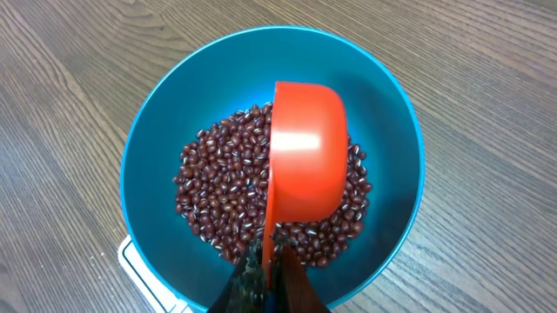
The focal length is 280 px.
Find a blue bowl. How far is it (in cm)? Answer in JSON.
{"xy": [223, 78], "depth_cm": 20.3}
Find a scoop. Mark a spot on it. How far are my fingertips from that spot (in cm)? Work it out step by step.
Where the fingertips would meet: pixel (275, 258), depth ≈ 9.5 cm
Scoop: pixel (308, 155), depth ≈ 10.1 cm
Forward = object depth - fingertip depth = 10.1 - 9.5 = 0.6 cm
Right of the fingertips ≈ 1.2 cm
Down from the fingertips ≈ -3.5 cm
Distance = sqrt(forward^2 + right^2 + down^2) = sqrt(0.6^2 + 1.2^2 + (-3.5)^2) = 3.7 cm
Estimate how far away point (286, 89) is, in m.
0.112
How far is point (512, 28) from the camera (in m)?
0.265
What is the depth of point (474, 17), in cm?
27.5
